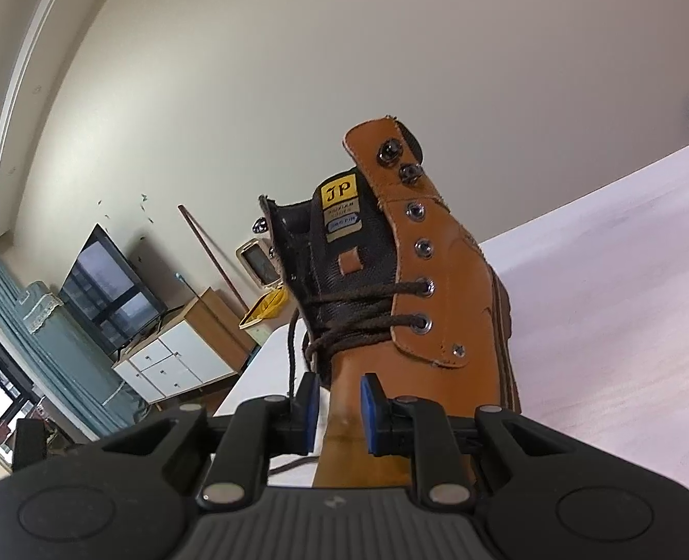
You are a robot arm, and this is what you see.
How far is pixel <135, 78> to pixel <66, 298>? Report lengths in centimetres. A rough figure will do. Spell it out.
Two hundred eight centimetres.
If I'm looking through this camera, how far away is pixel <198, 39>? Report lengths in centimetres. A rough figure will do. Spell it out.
One hundred forty-eight centimetres.
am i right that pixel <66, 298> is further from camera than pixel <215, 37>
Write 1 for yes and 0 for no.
1
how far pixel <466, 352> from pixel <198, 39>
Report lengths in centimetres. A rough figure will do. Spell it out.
One hundred ninety-one centimetres.
